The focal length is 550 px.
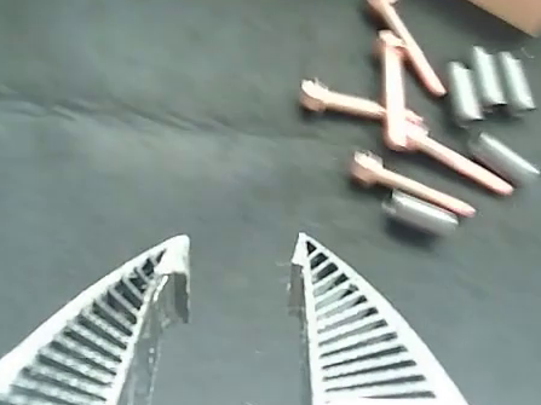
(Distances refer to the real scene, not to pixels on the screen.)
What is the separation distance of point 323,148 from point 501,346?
154 mm

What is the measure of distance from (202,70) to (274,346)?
0.531 feet

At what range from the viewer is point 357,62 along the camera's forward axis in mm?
341

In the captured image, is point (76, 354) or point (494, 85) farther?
point (494, 85)

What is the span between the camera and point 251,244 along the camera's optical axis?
1.002 ft

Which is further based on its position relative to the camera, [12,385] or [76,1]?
[76,1]

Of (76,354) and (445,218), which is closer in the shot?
(76,354)

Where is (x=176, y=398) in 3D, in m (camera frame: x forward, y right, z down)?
(0.285, -0.049, 0.101)

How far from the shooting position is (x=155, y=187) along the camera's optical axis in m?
0.301

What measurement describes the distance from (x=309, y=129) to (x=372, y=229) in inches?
2.69

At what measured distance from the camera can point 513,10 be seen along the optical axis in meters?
0.361

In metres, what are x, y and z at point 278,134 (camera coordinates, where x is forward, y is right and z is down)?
(0.321, 0.005, -0.040)

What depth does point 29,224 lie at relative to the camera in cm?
28.4

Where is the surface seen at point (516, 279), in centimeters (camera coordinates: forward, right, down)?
(34.1, 14.6, 4.6)

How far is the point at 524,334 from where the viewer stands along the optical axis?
1.107 ft

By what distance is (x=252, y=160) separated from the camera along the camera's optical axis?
1.033 feet

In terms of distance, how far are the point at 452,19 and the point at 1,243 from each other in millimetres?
304

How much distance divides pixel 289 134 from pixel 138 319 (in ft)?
0.766

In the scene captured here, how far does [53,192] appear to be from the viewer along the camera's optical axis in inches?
11.39

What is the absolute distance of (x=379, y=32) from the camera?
0.348 m

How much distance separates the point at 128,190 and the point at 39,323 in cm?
8.2
